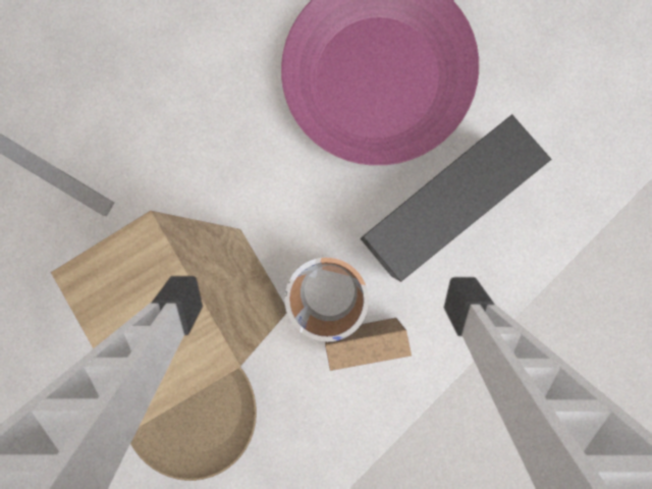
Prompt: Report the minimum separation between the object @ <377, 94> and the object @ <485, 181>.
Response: Approximately 2.1 cm

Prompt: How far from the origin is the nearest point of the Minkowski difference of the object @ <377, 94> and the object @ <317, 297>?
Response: Approximately 9.9 cm

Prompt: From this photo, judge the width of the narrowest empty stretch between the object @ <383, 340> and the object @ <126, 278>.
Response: Approximately 4.6 cm

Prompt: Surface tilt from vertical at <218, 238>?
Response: Approximately 0 degrees

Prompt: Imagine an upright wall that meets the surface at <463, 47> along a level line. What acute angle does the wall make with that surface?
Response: Approximately 60 degrees

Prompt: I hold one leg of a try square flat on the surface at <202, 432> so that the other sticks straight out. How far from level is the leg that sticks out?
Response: Approximately 90 degrees

